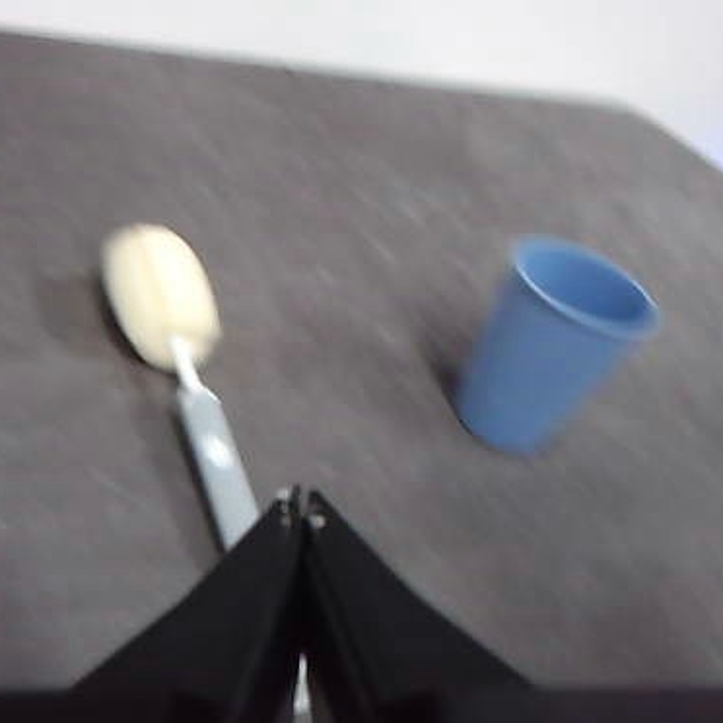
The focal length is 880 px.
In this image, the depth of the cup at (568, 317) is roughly 45.1cm.
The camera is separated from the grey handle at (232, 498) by 39.8cm.
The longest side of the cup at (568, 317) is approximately 12.2cm.
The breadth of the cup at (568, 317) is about 7.0cm.
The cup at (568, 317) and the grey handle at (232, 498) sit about 19.4cm from each other.
